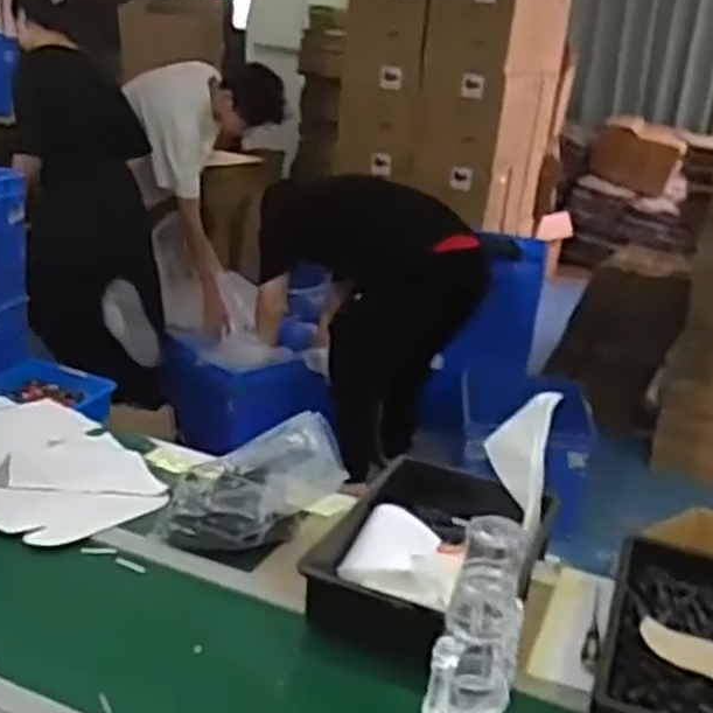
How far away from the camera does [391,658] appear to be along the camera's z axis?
112.5cm

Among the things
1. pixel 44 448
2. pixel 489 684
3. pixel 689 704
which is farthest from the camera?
pixel 44 448

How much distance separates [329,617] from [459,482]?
405 mm

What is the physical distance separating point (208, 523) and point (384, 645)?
1.139ft

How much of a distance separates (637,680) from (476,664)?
1.078 feet

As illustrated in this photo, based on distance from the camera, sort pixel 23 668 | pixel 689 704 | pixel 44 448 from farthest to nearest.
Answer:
pixel 44 448, pixel 23 668, pixel 689 704

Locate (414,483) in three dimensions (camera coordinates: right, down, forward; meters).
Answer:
(0.095, 0.208, 1.492)

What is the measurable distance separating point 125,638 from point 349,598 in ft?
1.21

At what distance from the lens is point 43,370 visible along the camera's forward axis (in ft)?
8.03

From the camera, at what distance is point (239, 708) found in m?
1.29

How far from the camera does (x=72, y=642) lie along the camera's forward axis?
128.4 cm

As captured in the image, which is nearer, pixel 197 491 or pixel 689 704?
pixel 689 704

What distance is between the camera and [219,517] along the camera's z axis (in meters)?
1.34

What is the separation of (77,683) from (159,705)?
0.390 feet

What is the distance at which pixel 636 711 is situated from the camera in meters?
1.00

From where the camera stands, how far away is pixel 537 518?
1361 millimetres

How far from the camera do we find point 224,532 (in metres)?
1.33

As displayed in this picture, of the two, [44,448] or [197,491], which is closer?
[197,491]

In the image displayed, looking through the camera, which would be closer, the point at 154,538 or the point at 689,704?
the point at 689,704

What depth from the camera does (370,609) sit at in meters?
1.14

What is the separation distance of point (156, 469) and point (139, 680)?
1.405 ft

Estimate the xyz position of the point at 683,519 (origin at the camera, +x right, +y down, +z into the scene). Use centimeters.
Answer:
(75.6, 37.9, 212.4)

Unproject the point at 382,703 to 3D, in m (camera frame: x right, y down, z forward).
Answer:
(0.032, 0.434, 1.134)
